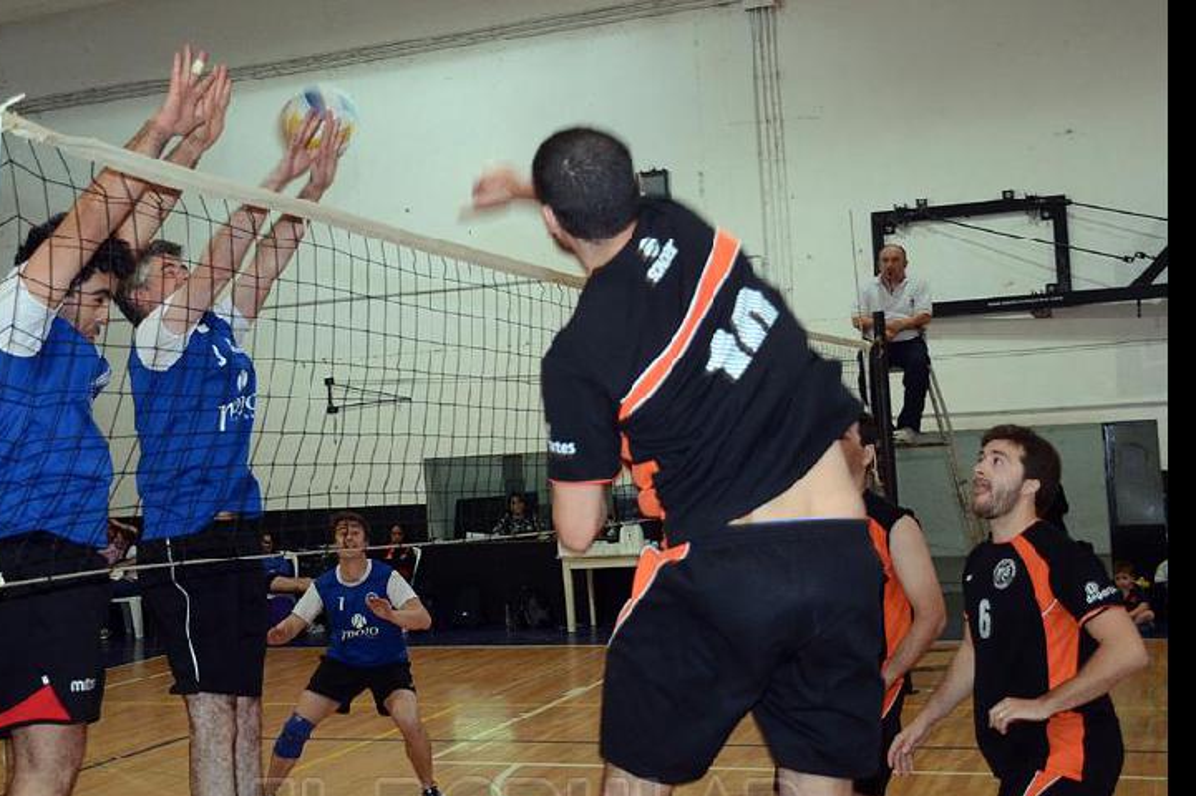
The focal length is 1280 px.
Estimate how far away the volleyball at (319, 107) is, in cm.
456.6
